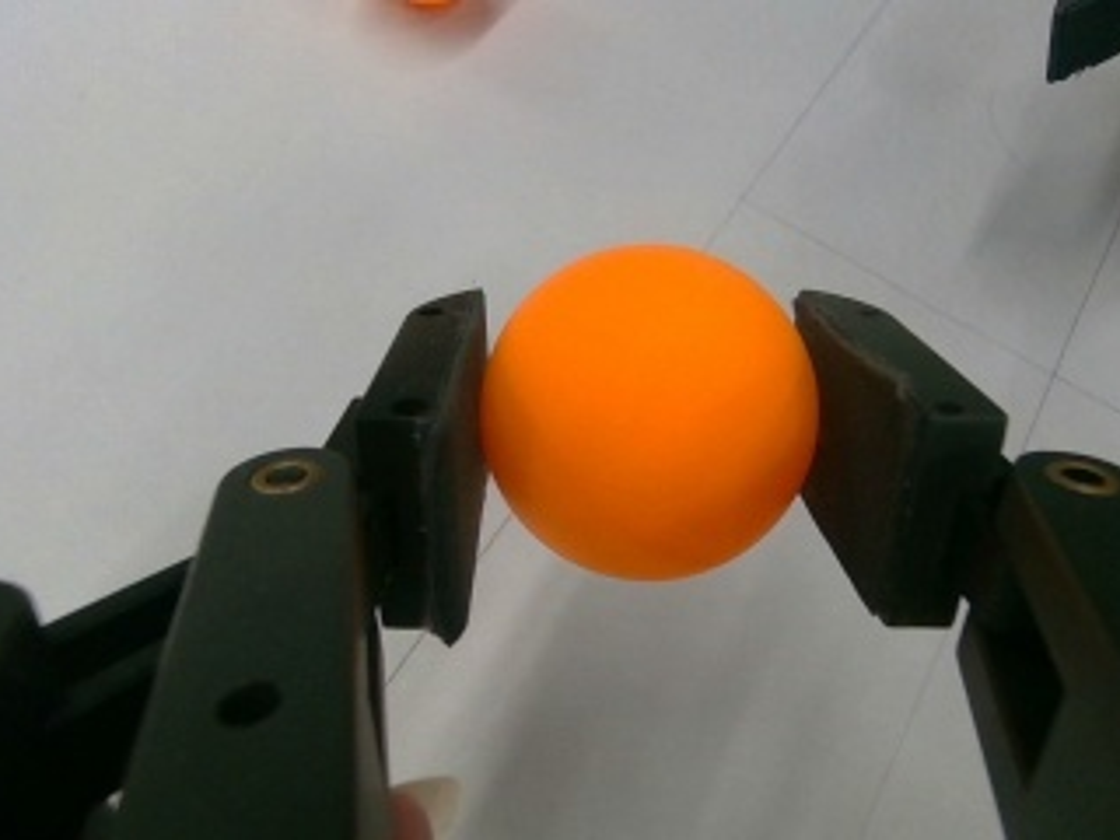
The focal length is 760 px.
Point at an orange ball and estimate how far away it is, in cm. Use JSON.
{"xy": [649, 390], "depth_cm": 8.3}
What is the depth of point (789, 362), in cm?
9.0
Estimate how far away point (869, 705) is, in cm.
15.5
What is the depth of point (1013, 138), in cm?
22.9
